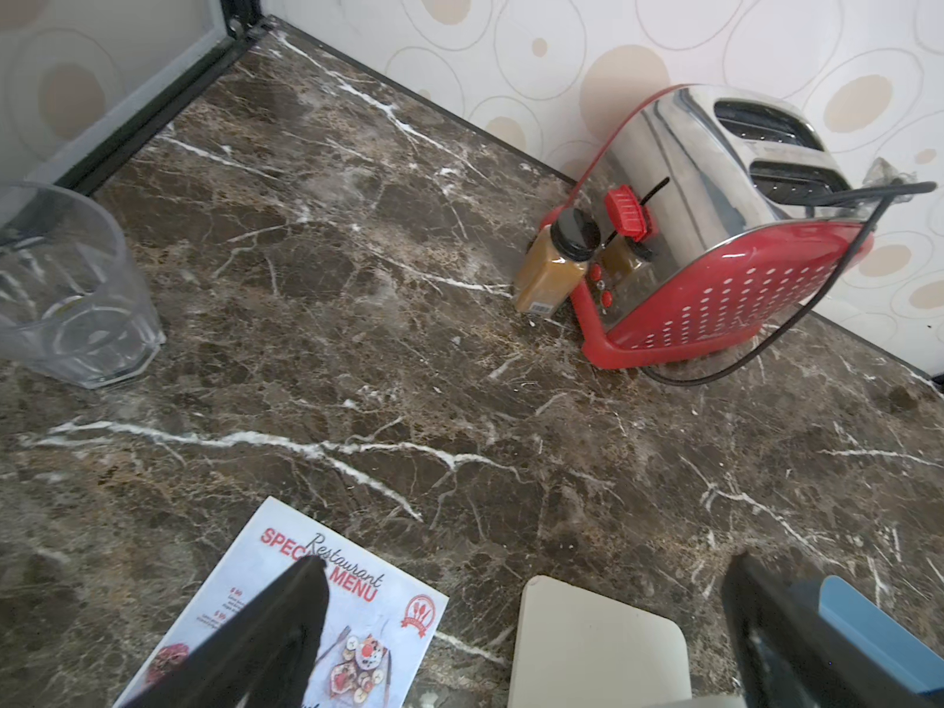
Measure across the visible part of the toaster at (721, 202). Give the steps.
Physical size: about 27.7 cm
Endpoints: (574, 307), (816, 135)
Size in the image = sqrt((816 - 574)^2 + (307 - 135)^2) = 297 px
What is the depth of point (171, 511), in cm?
24.5
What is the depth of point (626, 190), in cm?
33.2
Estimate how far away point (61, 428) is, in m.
0.241
